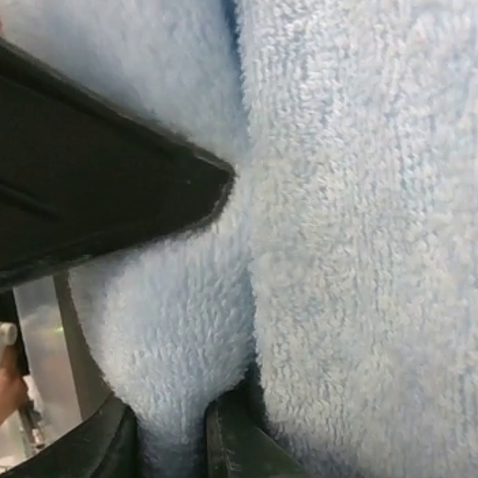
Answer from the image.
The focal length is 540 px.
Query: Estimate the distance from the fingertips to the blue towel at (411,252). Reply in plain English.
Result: It's 8.0 cm.
